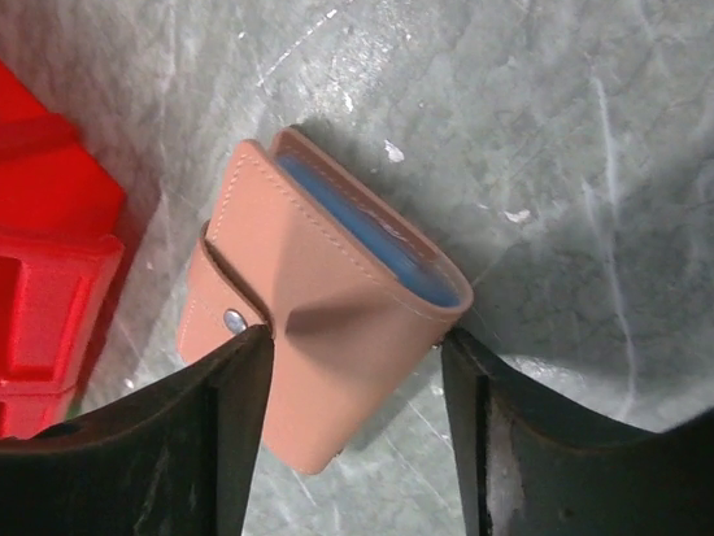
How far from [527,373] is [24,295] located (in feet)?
0.587

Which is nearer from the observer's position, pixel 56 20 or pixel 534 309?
pixel 534 309

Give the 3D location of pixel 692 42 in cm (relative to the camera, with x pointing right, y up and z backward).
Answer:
(6.2, 4.2, -9.2)

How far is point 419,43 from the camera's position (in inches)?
4.71

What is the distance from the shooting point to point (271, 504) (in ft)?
0.843

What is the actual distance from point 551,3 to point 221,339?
128 mm

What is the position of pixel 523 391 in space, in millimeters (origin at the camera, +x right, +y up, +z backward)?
(30, -22, -91)

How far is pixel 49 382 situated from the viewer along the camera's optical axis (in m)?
0.242

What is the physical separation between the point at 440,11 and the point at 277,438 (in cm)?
14.0

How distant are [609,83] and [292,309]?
9.3 centimetres

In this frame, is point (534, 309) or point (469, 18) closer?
point (469, 18)

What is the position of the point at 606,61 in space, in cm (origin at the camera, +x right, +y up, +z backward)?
(5.0, 4.2, -10.1)

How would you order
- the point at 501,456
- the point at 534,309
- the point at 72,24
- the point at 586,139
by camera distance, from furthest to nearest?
the point at 72,24
the point at 534,309
the point at 586,139
the point at 501,456

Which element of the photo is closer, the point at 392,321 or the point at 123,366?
the point at 392,321

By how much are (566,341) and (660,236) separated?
0.037 meters

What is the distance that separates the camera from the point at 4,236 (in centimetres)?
16.2

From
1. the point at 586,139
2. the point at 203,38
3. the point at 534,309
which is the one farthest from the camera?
the point at 203,38

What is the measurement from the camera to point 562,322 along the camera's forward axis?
13.0cm

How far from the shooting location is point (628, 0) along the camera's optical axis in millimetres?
95

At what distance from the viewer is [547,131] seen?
0.113 meters

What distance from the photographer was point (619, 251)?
0.115 metres

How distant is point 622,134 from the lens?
0.105 metres

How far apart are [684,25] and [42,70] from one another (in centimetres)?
21.6
